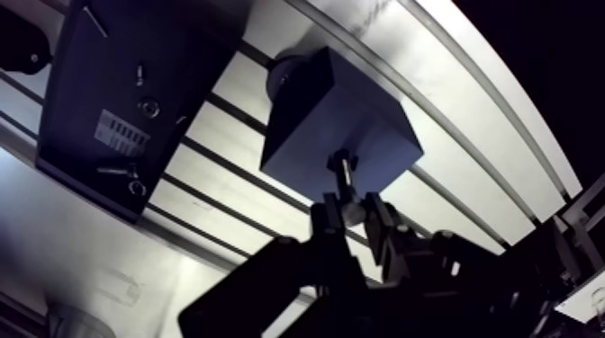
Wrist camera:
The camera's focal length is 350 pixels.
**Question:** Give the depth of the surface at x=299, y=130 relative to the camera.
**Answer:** 19.7 centimetres.

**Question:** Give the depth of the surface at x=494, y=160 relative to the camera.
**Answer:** 28.7 centimetres.

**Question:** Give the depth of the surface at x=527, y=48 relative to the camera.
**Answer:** 21.7 centimetres.

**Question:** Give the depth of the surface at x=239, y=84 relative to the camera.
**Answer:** 25.6 centimetres.

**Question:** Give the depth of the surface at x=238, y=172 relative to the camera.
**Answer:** 31.3 centimetres.

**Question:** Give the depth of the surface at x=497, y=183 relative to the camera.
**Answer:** 30.7 centimetres.

